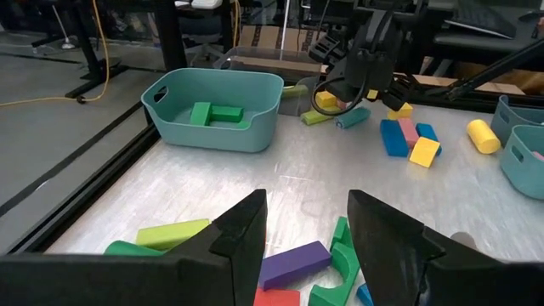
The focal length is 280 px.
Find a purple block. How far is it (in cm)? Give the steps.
Pixel: (292, 263)
Edge pixels: (288, 251), (297, 277)
Apparent span = √((297 - 288)² + (277 - 251)²) = 28 px
Physical span ≈ 2.6 cm
Distance = focal length × physical span / apparent span = 280 × 2.6 / 28 = 26.0 cm
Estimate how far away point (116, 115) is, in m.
2.167
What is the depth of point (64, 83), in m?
2.619
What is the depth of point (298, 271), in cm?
25.9
